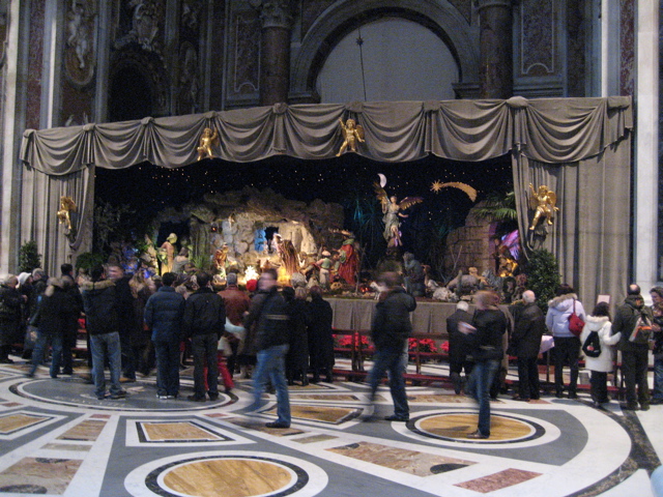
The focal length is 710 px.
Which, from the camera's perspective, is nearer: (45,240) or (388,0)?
(45,240)

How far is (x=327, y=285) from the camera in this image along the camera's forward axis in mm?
15359

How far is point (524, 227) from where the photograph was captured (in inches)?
475

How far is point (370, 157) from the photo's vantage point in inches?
514

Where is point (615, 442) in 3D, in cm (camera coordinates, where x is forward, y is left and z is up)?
(652, -260, -177)

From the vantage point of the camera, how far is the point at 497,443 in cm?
630

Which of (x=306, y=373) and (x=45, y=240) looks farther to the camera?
(x=45, y=240)

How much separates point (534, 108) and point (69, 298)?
7919 millimetres

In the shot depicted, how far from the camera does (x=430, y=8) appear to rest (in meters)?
19.0

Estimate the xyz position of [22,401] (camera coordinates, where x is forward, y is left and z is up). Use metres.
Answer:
(7.76, 3.36, -1.66)

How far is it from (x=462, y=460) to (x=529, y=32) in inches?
583

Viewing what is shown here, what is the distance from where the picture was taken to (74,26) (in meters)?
16.5

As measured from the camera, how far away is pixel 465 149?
12383 millimetres

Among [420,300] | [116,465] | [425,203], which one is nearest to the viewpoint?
[116,465]

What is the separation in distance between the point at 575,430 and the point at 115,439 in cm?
432

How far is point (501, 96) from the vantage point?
699 inches

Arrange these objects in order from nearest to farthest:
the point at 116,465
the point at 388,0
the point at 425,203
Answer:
the point at 116,465, the point at 425,203, the point at 388,0

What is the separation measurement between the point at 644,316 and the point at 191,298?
520cm

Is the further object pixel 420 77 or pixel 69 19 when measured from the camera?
pixel 420 77

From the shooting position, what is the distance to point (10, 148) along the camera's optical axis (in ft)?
52.6

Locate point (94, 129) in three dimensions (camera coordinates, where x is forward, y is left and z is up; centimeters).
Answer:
(1505, 499, 250)

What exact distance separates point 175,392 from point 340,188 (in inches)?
364

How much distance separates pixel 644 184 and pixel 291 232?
26.6 feet
